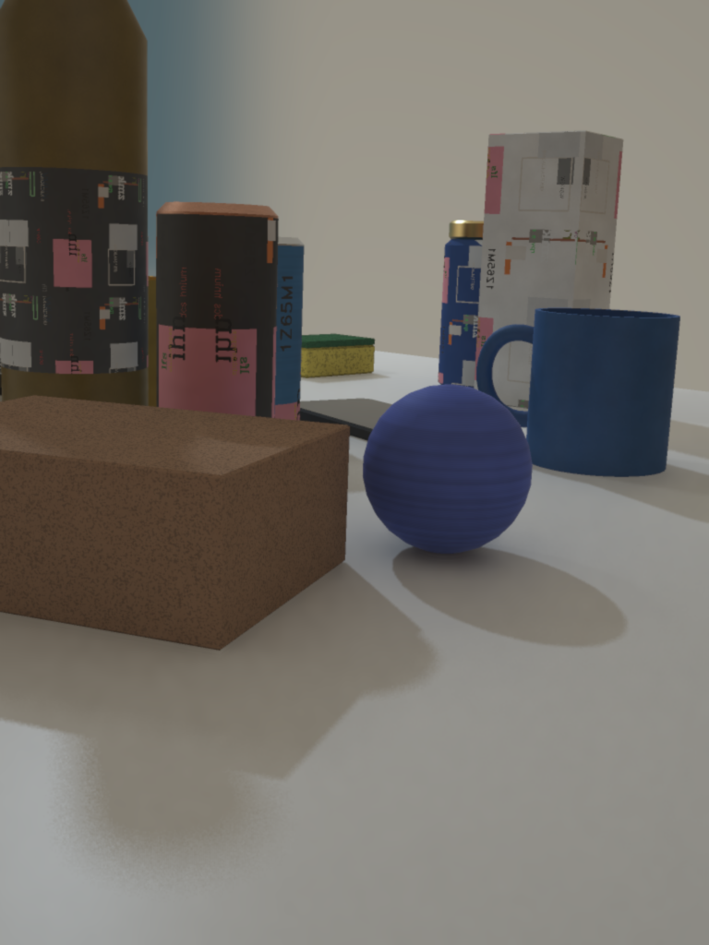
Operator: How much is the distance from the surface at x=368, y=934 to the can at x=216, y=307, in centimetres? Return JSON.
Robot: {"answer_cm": 31.3}
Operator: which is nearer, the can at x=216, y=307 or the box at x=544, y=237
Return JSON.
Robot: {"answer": "can"}
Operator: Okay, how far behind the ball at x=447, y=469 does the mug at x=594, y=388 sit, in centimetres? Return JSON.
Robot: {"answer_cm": 18.9}
